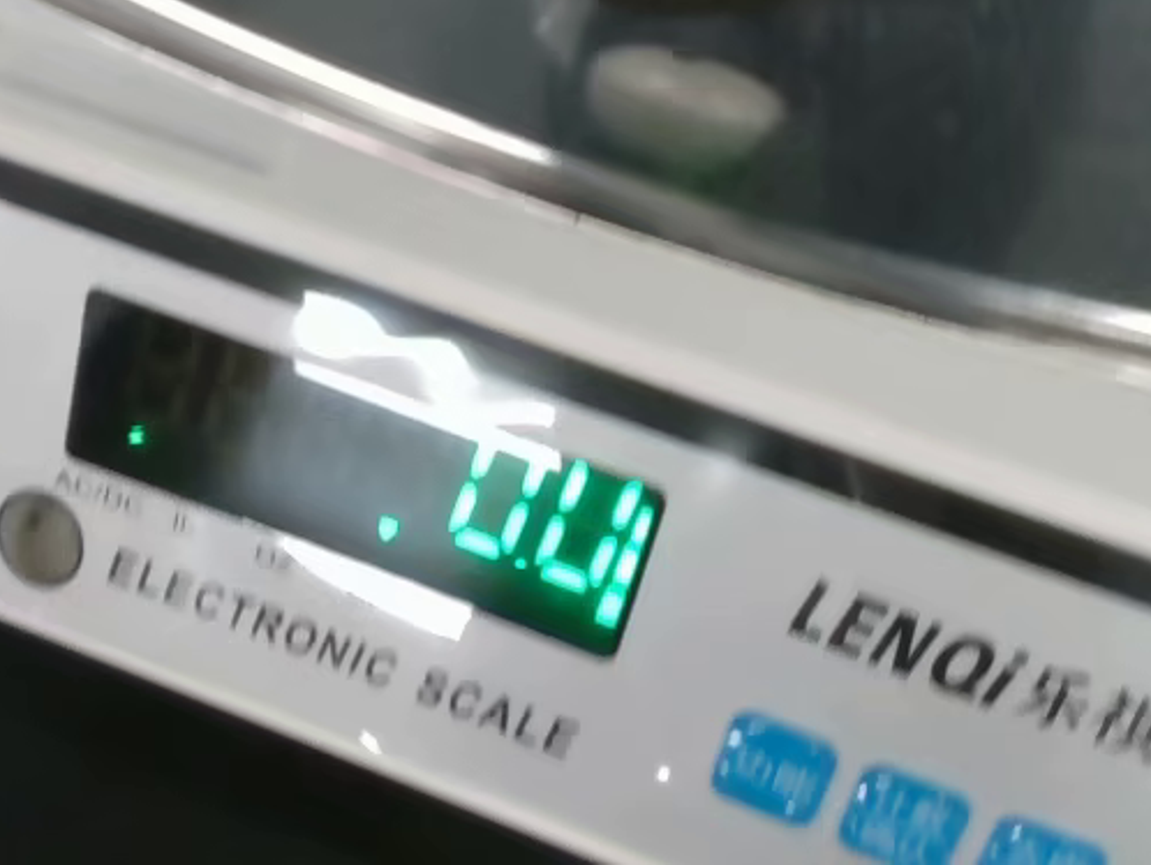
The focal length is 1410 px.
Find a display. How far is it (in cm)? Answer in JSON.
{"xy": [424, 477], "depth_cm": 16.9}
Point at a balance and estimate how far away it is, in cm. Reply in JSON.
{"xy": [676, 424], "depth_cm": 15.9}
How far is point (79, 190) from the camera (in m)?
0.168
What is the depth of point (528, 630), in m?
0.172
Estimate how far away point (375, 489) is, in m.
0.172
